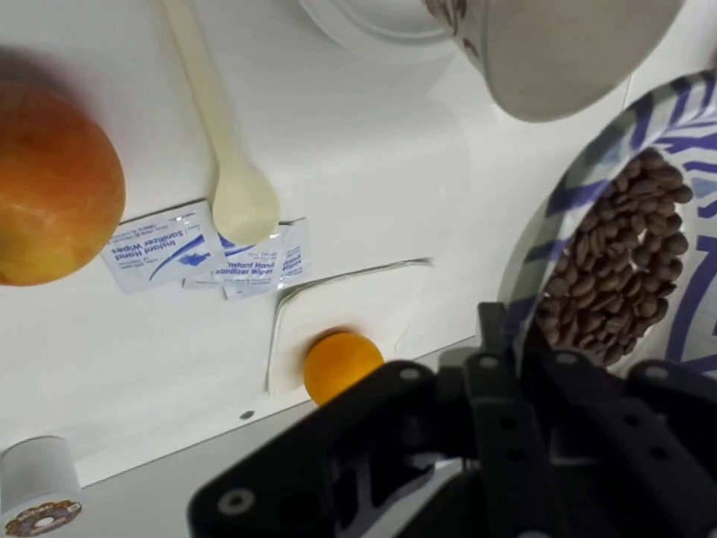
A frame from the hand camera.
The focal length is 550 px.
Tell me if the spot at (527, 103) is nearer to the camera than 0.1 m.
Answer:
No
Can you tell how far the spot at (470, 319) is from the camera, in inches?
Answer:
Approx. 21.0 in
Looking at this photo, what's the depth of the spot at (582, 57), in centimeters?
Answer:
Approx. 19.9 cm
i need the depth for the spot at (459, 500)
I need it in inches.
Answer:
Approx. 3.4 in
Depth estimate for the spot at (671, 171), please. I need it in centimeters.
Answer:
Approx. 17.1 cm
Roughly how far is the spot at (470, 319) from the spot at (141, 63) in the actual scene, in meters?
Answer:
Approx. 0.386 m
